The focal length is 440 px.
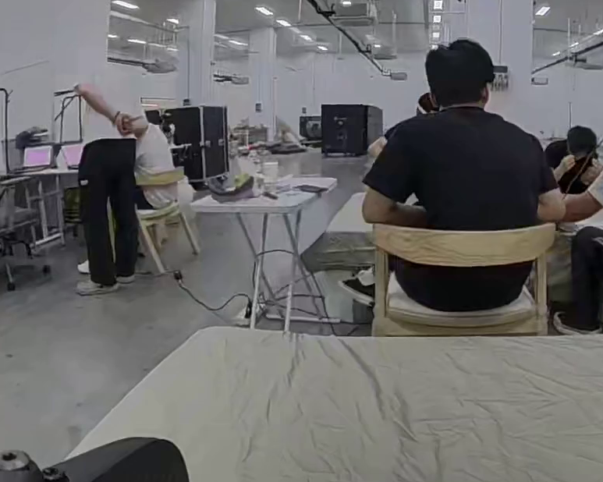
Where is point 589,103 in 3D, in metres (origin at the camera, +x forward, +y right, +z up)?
(6.073, 4.706, 2.374)

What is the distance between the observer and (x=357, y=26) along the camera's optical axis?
7.337 meters

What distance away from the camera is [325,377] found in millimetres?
881

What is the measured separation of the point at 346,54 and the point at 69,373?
24.060ft

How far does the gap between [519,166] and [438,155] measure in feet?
0.774

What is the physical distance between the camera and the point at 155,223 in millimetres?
3163

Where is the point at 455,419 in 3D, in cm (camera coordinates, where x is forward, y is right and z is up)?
(69.8, 25.3, -31.5)

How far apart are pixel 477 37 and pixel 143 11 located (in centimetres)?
591.3

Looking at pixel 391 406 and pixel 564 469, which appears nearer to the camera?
pixel 564 469

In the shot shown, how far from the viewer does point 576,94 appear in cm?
615.1

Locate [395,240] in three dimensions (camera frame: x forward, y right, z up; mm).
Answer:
(1155, 246, 1)

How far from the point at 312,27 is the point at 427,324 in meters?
7.732

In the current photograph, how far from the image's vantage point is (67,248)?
3880 millimetres

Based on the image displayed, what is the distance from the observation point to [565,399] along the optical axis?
686 mm

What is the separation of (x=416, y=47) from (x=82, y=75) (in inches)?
215.67

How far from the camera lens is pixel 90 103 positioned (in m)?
2.450

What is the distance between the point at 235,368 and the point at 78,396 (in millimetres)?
1149

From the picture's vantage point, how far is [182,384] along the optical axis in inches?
34.85

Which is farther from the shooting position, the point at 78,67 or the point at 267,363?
the point at 78,67

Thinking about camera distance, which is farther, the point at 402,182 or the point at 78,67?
the point at 78,67

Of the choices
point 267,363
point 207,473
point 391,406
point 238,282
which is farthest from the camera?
point 238,282

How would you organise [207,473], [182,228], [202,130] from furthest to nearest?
[202,130] → [182,228] → [207,473]

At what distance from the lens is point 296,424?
744 millimetres
